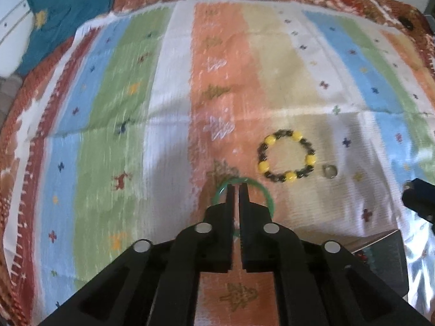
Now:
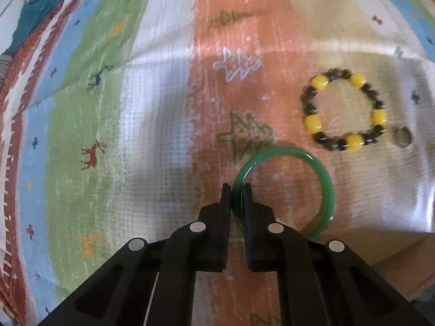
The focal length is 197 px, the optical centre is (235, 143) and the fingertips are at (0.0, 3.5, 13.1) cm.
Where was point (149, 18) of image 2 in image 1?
[158, 85]
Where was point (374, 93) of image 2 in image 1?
[308, 144]
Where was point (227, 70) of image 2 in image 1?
[212, 132]
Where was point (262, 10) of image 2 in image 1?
[237, 86]
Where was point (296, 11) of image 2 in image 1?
[260, 85]
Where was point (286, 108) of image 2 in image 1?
[247, 157]
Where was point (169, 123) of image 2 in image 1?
[176, 163]
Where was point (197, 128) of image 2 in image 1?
[194, 168]
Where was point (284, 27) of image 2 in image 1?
[250, 101]
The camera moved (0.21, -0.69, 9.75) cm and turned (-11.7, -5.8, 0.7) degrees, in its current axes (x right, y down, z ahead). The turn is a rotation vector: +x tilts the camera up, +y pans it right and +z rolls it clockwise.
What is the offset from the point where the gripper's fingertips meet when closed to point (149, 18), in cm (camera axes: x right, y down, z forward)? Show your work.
In image 1: (158, 85)
Lens distortion: too large to triangulate
Depth ≈ 17.3 cm
Right of the camera ≈ -9.6 cm
Down from the camera ≈ -14.1 cm
Offset = (right, down, depth) - fingertips = (-9.6, -14.1, 17.3) - (0.0, 3.5, 13.1) = (-9.6, -17.6, 4.2) cm
Between the fingers? no
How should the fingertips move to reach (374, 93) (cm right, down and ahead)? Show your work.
In image 1: (308, 144)
Lens distortion: too large to triangulate
Depth ≈ 13.6 cm
Right of the camera ≈ 12.1 cm
Down from the camera ≈ -4.3 cm
Offset = (right, down, depth) - fingertips = (12.1, -4.3, 13.6) - (0.0, 3.5, 13.1) = (12.1, -7.8, 0.5) cm
Between the fingers? no
